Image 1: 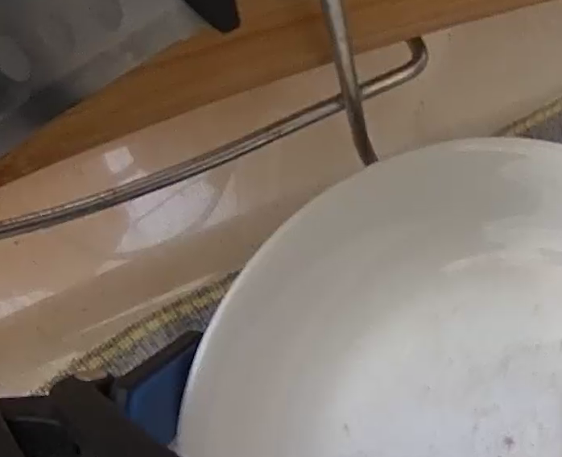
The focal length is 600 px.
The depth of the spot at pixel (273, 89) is 0.196 metres.
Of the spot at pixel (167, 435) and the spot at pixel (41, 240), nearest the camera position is the spot at pixel (167, 435).
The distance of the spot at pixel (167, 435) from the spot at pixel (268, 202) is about 0.082 metres.
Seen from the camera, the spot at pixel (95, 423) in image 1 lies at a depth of 0.084 metres.
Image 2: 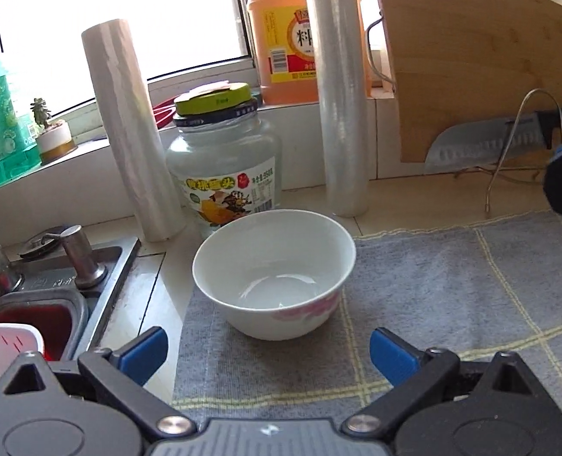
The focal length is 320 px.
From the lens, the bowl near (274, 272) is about 0.255 metres away.
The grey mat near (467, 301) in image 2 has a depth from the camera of 0.215 metres.
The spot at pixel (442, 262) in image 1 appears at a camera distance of 0.156 metres.
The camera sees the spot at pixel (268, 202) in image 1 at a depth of 0.179 metres.
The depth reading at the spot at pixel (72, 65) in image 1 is 0.106 metres.
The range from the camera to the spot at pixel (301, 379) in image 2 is 0.184 metres.
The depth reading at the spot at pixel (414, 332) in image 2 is 0.201 metres.
